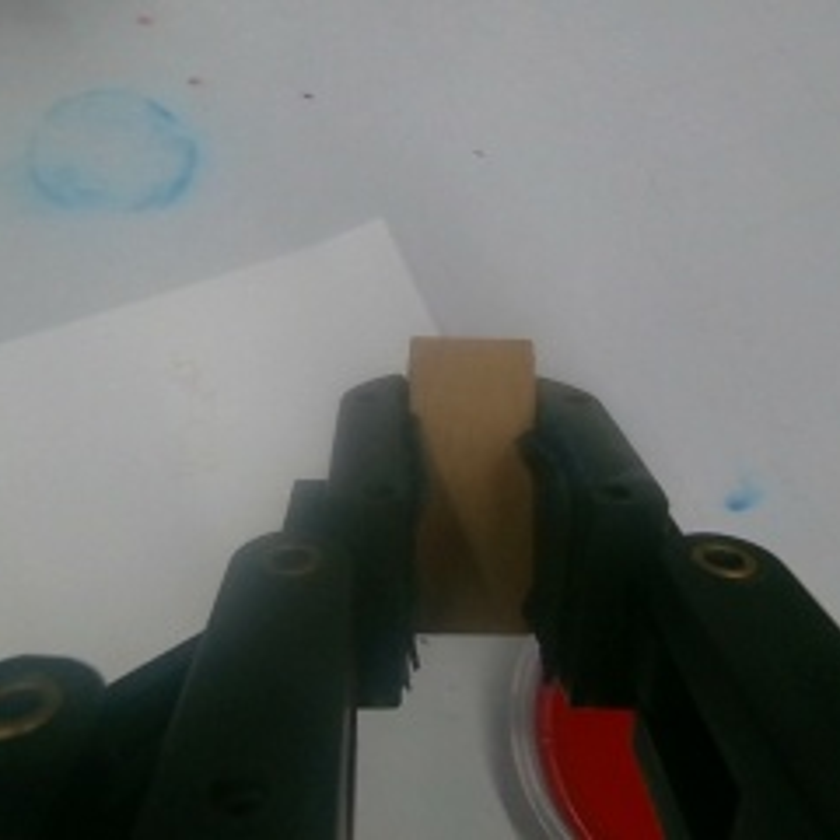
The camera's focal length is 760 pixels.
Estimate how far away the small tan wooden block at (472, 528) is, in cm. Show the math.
True span ≈ 3.7 cm
Edge pixels: (472, 341), (472, 631)
Span in pixels = 631 − 341 = 290 px
Depth = focal length × true span / span in pixels = 760 × 3.7 / 290 = 9.7 cm
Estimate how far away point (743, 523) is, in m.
0.212
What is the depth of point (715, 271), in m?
0.241
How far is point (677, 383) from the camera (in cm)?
22.5
